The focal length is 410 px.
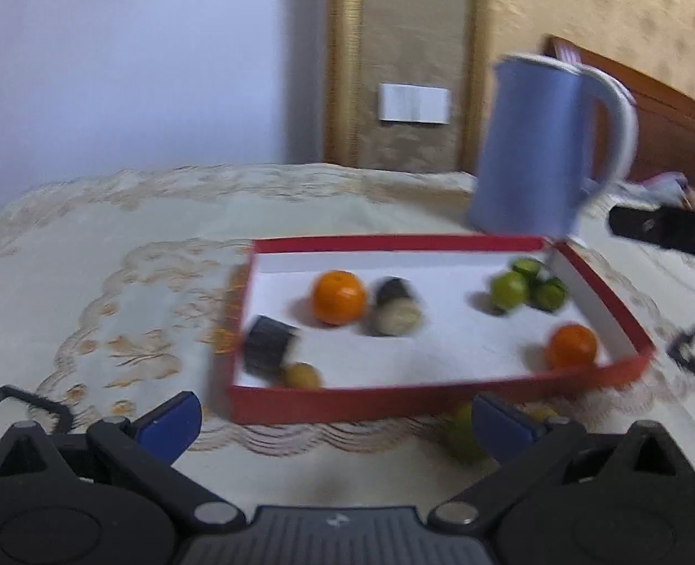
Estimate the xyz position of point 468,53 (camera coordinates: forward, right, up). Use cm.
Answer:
(87.6, 30.2, 56.8)

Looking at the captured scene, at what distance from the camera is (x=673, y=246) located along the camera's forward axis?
0.14 meters

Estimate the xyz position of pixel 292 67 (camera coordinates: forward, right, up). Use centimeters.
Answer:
(88.8, -12.9, 51.9)

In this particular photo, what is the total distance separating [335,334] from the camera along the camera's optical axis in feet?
1.02

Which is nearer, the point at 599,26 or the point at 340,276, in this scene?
the point at 340,276

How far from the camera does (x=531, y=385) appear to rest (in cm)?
23.7

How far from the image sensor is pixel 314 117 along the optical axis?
964mm

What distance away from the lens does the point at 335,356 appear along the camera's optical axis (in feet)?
0.95

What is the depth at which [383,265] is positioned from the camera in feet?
1.30

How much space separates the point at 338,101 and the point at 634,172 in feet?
3.26

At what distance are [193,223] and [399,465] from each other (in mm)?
394

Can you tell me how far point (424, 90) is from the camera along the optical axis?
0.90 metres

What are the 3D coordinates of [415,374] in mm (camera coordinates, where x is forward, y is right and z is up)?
(278, 47, -64)

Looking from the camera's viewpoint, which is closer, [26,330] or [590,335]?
[590,335]

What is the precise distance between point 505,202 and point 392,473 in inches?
14.41

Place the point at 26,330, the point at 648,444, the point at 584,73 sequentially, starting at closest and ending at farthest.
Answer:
the point at 648,444 → the point at 26,330 → the point at 584,73

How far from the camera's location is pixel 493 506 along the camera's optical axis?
0.195 feet

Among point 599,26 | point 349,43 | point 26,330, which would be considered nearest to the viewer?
point 26,330

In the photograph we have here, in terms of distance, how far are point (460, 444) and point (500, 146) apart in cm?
37.1

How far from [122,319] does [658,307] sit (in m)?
0.55

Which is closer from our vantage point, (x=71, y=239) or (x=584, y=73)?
(x=584, y=73)

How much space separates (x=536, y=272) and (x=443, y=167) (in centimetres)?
72.8

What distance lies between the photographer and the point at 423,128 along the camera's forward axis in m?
0.95
